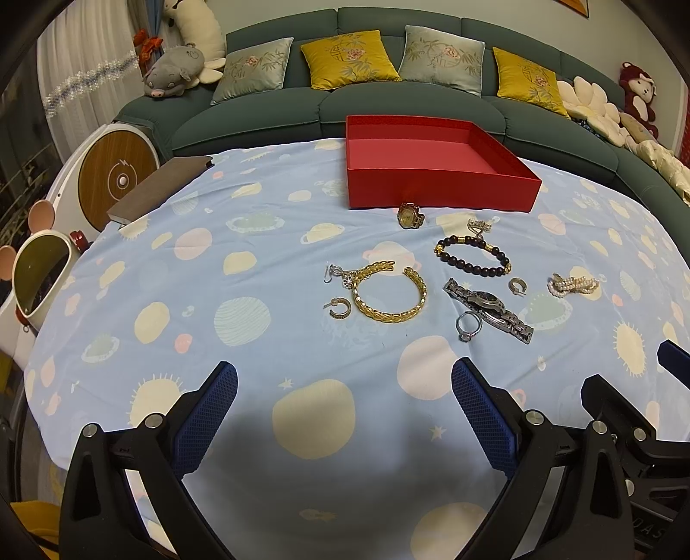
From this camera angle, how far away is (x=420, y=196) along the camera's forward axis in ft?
0.899

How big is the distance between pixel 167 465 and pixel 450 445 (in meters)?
0.150

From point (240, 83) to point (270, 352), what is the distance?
4.646 feet

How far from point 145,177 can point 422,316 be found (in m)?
1.240

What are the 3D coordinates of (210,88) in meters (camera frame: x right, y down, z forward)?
(-0.748, -1.105, 1.017)

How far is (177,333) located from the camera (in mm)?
197

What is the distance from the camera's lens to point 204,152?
92.6 cm

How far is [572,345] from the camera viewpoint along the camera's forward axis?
0.535 ft

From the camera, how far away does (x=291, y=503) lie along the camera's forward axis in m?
0.118

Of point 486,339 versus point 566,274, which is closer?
point 486,339

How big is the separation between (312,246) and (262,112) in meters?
0.911

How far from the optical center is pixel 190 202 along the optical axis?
0.333 m

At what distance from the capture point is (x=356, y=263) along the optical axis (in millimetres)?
236

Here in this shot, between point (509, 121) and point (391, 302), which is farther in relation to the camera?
point (509, 121)

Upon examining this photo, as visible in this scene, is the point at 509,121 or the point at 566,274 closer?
the point at 566,274

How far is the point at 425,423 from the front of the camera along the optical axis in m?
0.146

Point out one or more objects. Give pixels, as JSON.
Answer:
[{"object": "gold bangle", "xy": [390, 295]}]

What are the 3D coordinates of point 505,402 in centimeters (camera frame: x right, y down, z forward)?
(5.5, 3.9, 7.4)
